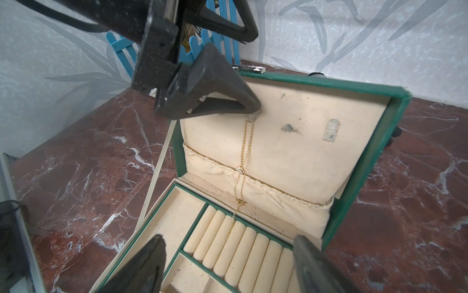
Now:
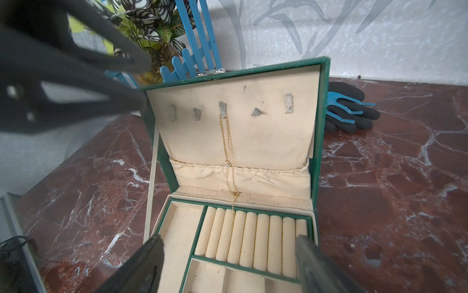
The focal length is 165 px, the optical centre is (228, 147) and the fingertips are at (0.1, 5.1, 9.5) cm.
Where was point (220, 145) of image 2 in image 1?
[237, 148]
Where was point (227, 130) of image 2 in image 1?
[250, 136]
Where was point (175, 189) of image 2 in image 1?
[182, 174]
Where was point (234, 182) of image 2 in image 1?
[242, 191]
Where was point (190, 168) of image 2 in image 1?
[201, 160]
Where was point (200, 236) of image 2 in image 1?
[194, 233]
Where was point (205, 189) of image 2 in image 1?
[211, 185]
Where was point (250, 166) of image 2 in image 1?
[264, 181]
